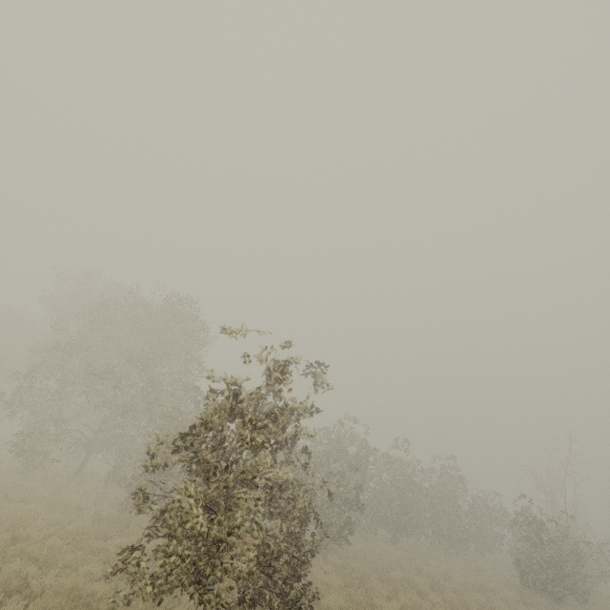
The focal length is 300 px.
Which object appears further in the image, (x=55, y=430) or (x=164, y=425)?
(x=55, y=430)

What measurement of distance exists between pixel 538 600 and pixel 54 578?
20.6 meters

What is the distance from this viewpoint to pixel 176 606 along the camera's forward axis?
6824 millimetres

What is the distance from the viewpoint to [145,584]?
17.7 ft

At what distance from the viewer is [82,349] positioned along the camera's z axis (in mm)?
17125

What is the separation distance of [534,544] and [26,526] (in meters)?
23.8

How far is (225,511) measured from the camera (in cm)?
547

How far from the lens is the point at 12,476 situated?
49.4ft

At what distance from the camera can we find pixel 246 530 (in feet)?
20.8

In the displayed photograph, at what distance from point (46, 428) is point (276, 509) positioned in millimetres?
16625

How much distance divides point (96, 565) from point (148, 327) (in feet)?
47.6

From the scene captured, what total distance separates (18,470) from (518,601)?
25.4 metres

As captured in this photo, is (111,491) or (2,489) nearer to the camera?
(2,489)

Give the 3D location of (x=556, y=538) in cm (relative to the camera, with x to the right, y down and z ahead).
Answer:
(1450, 1345, 1761)

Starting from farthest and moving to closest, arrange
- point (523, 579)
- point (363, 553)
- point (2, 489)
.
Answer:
point (523, 579), point (363, 553), point (2, 489)

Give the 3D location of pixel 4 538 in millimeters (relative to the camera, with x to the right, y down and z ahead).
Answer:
(-7995, 6196, 8109)

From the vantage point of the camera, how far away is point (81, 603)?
20.9 feet

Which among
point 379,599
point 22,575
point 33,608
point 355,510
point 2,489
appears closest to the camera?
point 33,608

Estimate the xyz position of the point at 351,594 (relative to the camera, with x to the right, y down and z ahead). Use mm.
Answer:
(1648, 10314, 10875)

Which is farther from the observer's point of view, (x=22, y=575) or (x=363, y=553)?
(x=363, y=553)

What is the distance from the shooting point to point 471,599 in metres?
13.1

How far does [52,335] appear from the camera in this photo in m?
26.8

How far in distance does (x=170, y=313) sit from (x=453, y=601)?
64.8 ft
